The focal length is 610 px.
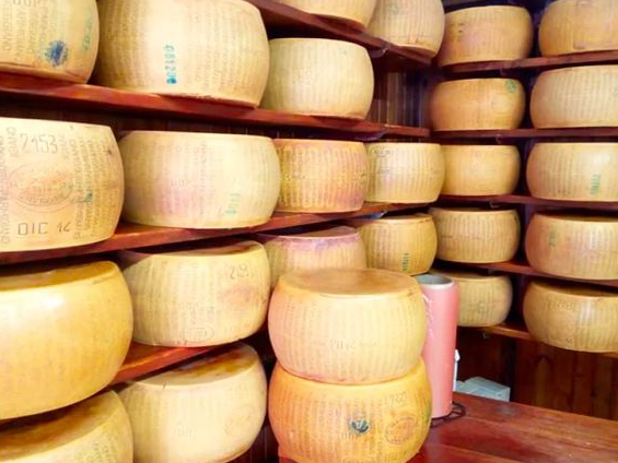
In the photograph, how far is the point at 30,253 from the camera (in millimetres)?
1123

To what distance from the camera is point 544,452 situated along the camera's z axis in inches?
63.9

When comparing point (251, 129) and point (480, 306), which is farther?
point (480, 306)

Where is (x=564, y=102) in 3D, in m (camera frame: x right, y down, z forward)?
(0.98, -0.50, 2.34)

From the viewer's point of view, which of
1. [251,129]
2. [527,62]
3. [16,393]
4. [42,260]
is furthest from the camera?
[527,62]

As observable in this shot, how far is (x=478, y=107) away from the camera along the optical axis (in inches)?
99.1

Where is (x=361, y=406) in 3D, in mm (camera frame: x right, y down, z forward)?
(125, 417, 1431)

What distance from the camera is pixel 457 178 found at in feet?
8.42

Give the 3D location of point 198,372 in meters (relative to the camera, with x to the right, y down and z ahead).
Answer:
(-0.28, 0.36, 1.52)

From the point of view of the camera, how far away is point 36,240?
1.07 m

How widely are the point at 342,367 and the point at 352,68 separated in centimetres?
91

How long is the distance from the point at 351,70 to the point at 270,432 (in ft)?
4.47

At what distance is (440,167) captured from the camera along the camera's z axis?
93.2 inches

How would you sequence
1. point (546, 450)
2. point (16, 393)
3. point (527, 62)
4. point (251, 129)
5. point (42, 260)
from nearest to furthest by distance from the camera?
point (16, 393), point (42, 260), point (546, 450), point (251, 129), point (527, 62)

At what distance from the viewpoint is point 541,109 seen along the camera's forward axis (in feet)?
7.99

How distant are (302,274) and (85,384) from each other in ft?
2.18

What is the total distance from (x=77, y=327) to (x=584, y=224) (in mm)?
1915

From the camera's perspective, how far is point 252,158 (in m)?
1.48

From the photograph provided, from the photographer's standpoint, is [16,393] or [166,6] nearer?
[16,393]

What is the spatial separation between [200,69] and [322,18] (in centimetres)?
61

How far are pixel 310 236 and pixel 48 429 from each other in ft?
2.99

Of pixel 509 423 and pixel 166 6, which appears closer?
pixel 166 6

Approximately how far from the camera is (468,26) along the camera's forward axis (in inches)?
99.5
